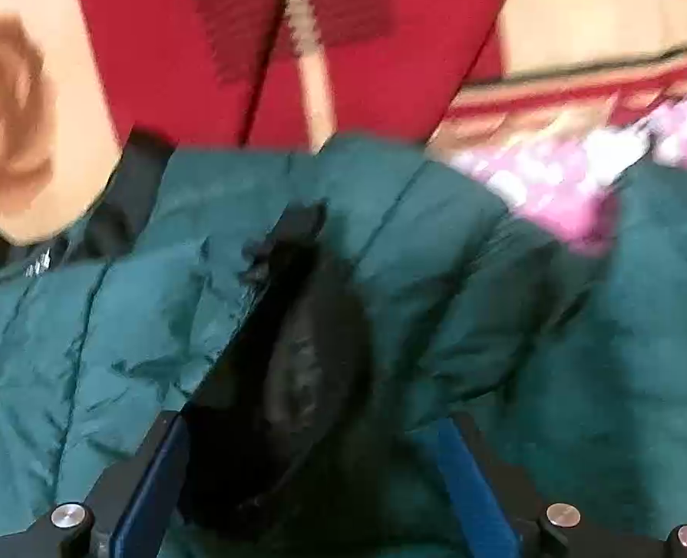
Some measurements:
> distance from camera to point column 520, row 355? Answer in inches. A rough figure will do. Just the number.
6
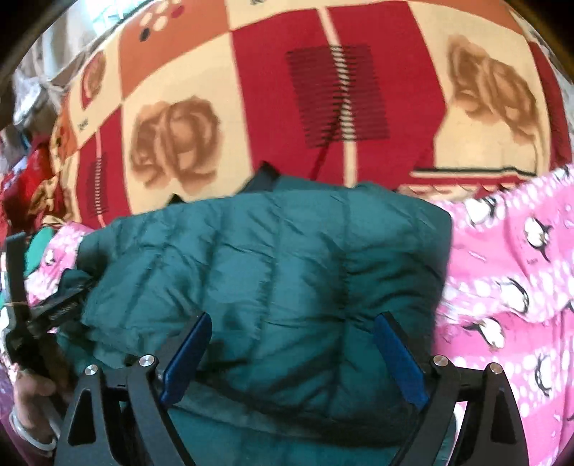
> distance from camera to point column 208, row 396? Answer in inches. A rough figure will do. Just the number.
5
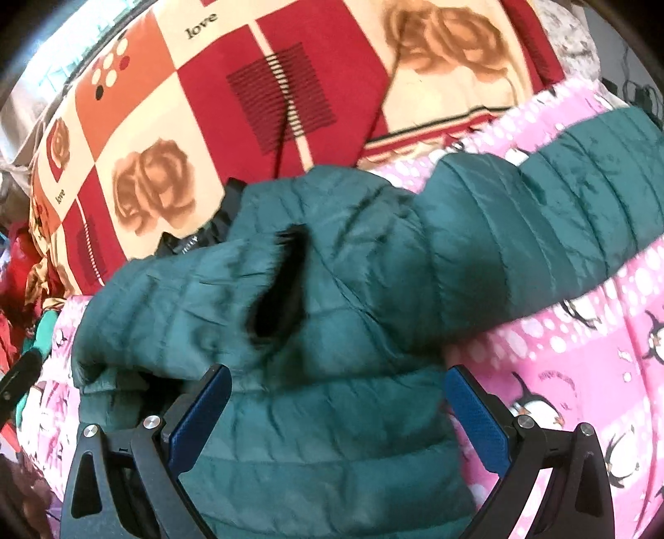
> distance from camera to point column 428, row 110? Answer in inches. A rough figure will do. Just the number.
10
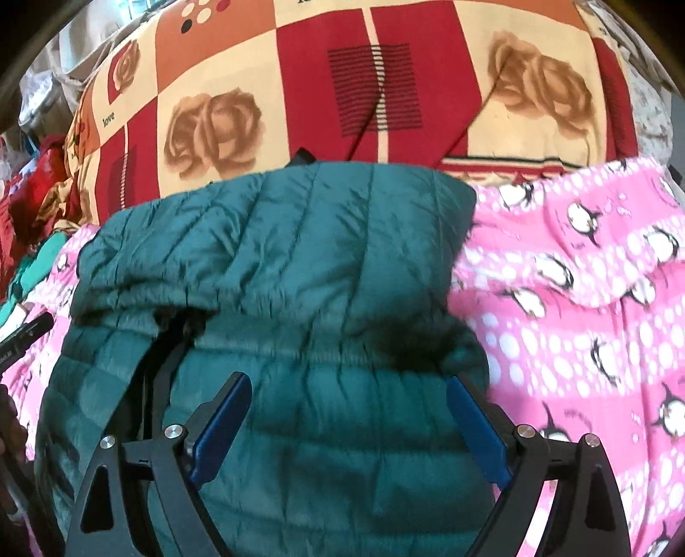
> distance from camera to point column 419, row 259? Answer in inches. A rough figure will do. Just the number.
6
